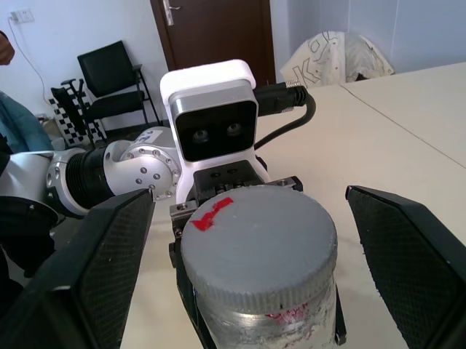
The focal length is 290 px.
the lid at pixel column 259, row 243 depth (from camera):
8.3 centimeters
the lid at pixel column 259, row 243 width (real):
4.5 centimeters
